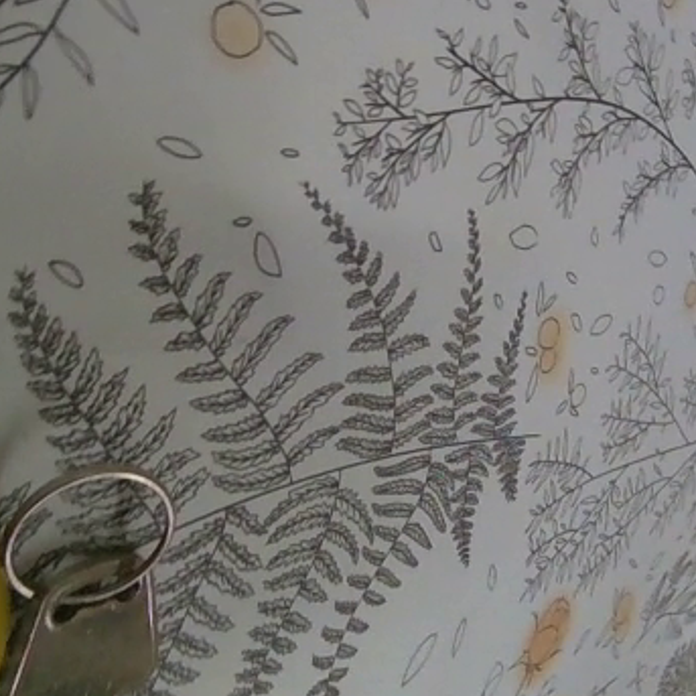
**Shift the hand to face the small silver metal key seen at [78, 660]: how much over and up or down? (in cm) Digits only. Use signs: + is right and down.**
[-3.9, 1.9]

